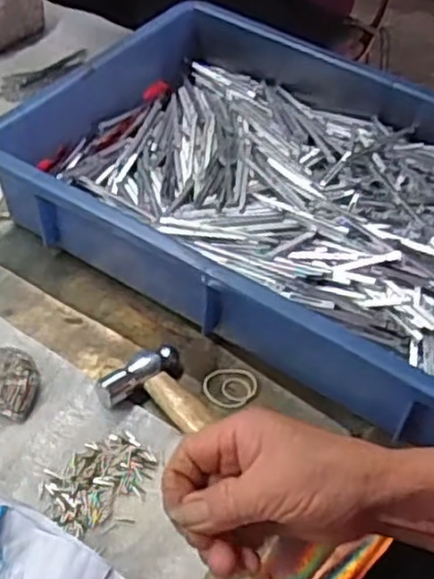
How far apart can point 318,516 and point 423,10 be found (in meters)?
1.811

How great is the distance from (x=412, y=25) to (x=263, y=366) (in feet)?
4.967

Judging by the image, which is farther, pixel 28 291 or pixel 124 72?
pixel 124 72

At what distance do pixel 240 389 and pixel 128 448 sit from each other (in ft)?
0.290

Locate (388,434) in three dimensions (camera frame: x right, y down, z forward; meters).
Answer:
(0.112, 0.094, 0.458)

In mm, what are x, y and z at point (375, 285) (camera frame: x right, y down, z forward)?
(107, -2, 489)

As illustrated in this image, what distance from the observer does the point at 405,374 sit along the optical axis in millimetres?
404

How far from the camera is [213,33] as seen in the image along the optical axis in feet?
2.201

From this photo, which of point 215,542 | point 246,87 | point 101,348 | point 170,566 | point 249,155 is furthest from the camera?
point 246,87

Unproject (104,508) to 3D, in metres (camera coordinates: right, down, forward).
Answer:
(-0.067, 0.131, 0.412)

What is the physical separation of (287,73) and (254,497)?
0.444 meters

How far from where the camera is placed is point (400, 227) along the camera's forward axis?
20.81 inches

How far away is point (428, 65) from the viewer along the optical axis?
1.691 meters

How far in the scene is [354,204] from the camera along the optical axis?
21.54 inches

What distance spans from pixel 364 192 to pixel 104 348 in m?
0.230

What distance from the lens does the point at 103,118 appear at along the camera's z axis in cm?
62.4

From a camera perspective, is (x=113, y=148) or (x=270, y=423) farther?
(x=113, y=148)

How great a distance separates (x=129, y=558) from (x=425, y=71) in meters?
1.534

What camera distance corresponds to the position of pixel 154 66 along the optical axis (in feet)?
2.178

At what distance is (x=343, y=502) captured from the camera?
0.317 m

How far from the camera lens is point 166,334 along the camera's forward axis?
19.80 inches

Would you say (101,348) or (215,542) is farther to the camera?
(101,348)

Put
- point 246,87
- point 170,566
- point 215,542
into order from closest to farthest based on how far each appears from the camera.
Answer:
point 215,542 → point 170,566 → point 246,87
